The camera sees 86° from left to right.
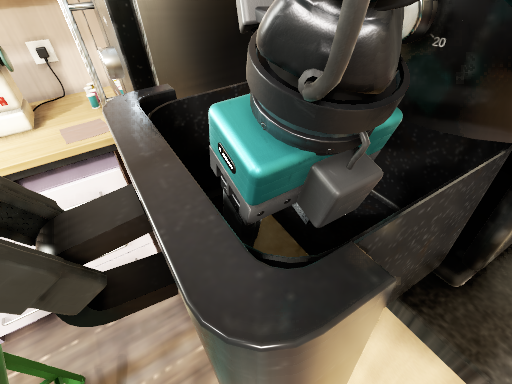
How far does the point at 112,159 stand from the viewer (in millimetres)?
1051

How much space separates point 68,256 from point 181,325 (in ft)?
3.824

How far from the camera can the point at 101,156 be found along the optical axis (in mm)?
1072

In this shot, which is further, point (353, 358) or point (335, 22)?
point (353, 358)

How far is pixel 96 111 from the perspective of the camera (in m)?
1.086

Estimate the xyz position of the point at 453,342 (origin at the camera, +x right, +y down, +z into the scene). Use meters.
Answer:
(0.168, 0.128, 0.234)

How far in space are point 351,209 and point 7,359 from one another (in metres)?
1.015

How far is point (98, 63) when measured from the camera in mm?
1267

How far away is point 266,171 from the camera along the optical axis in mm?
118

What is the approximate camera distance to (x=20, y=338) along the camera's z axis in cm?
116.6

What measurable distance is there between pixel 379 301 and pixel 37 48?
1497mm

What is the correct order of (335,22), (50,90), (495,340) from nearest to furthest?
(335,22) → (495,340) → (50,90)

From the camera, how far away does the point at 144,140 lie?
188 millimetres

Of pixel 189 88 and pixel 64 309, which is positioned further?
pixel 189 88

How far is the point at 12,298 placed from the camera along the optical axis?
133 mm

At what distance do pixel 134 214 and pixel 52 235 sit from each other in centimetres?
4.9

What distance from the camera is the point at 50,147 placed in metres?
0.877

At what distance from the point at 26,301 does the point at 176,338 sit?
45.43 inches

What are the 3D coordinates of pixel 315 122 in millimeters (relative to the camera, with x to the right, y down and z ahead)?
(23, -26, 105)

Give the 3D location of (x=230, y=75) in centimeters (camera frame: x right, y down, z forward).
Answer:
(-4.1, -18.5, 43.9)

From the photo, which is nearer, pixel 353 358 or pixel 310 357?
pixel 310 357

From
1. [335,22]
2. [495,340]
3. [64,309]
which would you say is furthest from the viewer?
[495,340]

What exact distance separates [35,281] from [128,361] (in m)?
1.190
